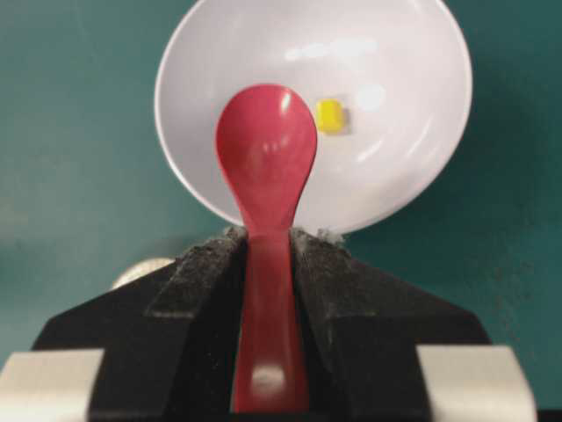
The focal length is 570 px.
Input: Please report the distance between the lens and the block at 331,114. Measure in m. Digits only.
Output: 0.319
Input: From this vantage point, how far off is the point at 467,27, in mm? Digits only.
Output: 350
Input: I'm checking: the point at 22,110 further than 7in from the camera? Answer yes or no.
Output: Yes
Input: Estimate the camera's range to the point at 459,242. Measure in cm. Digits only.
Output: 31.1
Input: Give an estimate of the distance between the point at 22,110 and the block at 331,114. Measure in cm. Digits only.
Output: 21.3
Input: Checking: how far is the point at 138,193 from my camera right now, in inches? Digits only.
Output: 13.8
